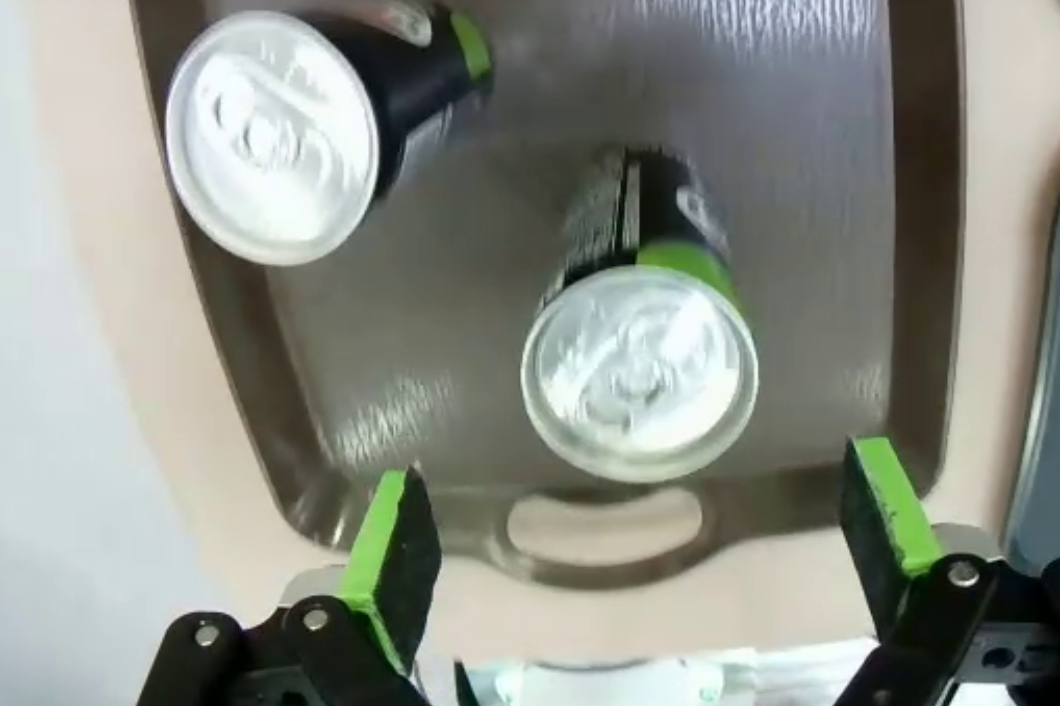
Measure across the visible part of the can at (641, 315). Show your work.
Real size: about 4.7 cm
Endpoints: (550, 286), (754, 352)
Apparent size = sqrt((754 - 550)^2 + (352 - 286)^2) = 214 px
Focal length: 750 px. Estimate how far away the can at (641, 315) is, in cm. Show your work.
Distance from the camera = focal length * real size / apparent size = 750 * 4.7 / 214 = 16.5 cm
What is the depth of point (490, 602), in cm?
35.8
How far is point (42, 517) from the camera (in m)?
0.366
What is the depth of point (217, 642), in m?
0.084
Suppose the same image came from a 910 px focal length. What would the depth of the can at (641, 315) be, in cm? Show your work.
Distance from the camera = focal length * real size / apparent size = 910 * 4.7 / 214 = 20.0 cm
